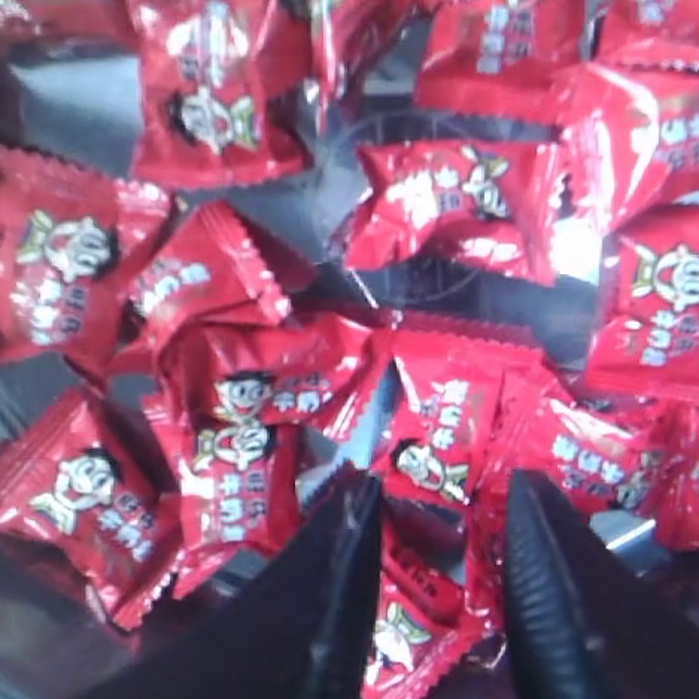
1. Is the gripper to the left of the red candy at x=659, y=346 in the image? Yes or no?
yes
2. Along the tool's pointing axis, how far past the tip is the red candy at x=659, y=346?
Close to 0.03 m.
